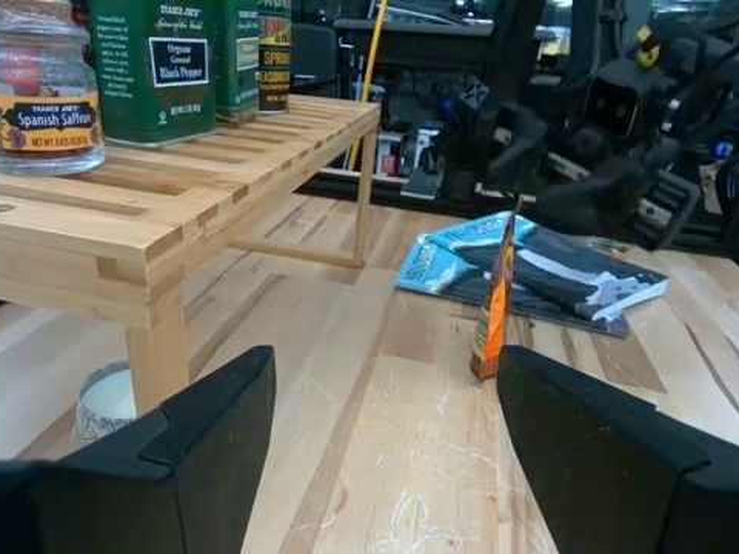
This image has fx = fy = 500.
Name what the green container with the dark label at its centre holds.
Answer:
Organic ground black pepper
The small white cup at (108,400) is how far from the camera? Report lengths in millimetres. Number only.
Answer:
284
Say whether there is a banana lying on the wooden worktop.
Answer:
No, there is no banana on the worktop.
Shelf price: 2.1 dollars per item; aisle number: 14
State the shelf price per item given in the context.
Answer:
2.1 dollars
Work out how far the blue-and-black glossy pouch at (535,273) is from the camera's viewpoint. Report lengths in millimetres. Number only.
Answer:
560
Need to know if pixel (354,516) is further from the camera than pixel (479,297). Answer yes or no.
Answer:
no
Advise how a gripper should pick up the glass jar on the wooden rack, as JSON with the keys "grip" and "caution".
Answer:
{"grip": "close the jaws gently around the sides of the jar", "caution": "glass can break, so avoid squeezing hard or knocking the tins beside it"}
